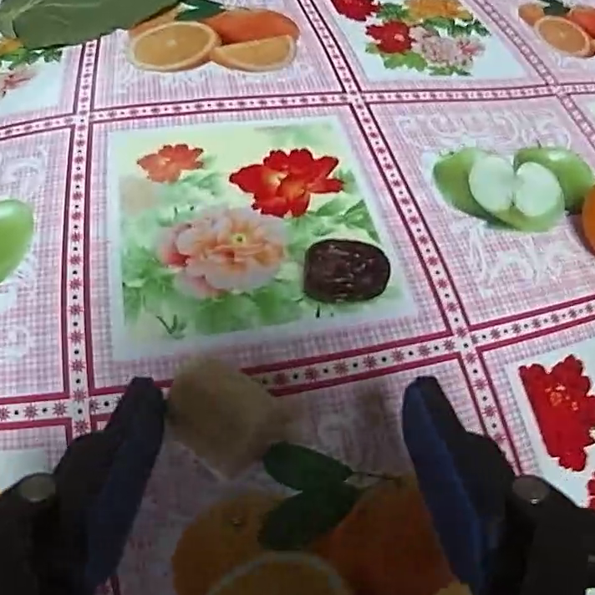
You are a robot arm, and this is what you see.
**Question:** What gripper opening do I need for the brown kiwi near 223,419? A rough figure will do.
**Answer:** 3 centimetres wide.

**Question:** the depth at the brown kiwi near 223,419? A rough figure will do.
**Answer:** It's roughly 12 centimetres from the lens.

